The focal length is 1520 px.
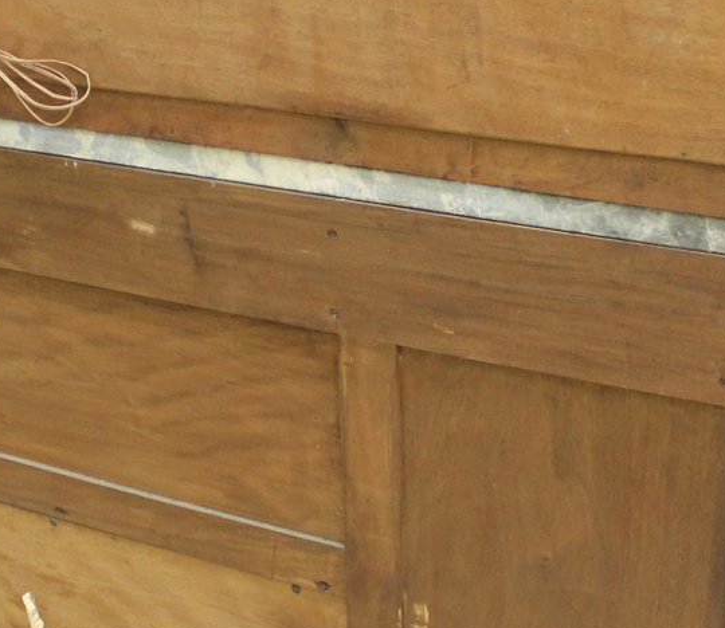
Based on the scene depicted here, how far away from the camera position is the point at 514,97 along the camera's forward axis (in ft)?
3.87

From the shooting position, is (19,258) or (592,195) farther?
(19,258)

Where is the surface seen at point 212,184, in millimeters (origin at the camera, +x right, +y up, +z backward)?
(-132, 115, -1341)

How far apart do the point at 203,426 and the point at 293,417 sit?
0.10 m

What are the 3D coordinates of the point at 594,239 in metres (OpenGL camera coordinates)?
(0.18, 0.06, -1.20)

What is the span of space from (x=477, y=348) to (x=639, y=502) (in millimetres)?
180

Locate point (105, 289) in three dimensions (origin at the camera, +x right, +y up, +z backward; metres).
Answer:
(-0.25, 0.02, -1.45)

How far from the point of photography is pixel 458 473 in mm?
1344

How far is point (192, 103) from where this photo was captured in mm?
1322

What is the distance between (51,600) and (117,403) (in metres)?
0.28

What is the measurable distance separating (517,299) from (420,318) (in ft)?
0.29

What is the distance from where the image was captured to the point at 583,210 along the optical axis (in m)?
1.20

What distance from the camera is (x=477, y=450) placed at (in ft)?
4.35

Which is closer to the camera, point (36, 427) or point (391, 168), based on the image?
point (391, 168)

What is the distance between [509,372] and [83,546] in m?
0.55

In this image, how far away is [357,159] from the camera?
1.27 m

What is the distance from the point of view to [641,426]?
1.25 metres

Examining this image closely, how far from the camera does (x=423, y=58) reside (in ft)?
3.93

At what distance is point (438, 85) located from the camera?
1.20 metres

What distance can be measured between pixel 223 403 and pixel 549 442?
318 mm
